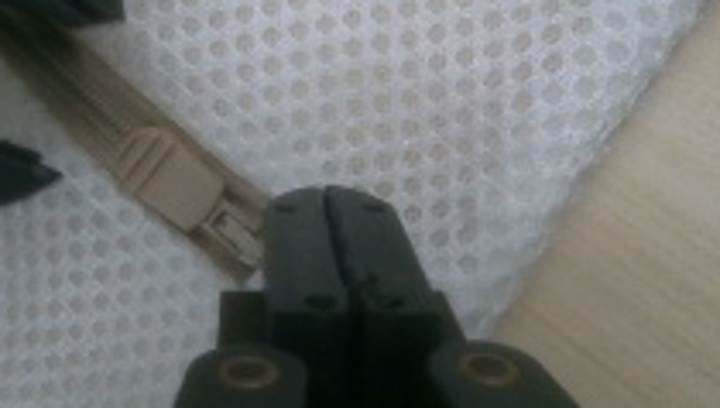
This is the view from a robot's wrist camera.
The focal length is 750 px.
Operator: Is the spot at pixel (25, 382) more distant from the camera than 0.06 meters? (Y/N)
Robot: Y
Operator: Is the spot at pixel (289, 241) more distant from the camera than 0.11 meters? (Y/N)
Robot: N
Operator: Is the spot at pixel (690, 73) more distant from the camera than 0.2 meters? (Y/N)
Robot: N
Operator: Is the spot at pixel (567, 156) more distant from the camera than 0.24 meters? (Y/N)
Robot: N
Operator: Is the spot at pixel (258, 176) more distant from the camera than 0.07 meters? (Y/N)
Robot: Y
Operator: Is the spot at pixel (680, 382) more distant from the camera than 0.05 meters? (Y/N)
Robot: Y
Operator: Estimate the true distance between the spot at pixel (690, 73) and the spot at pixel (567, 156). I need it in metres.
Robot: 0.02 meters
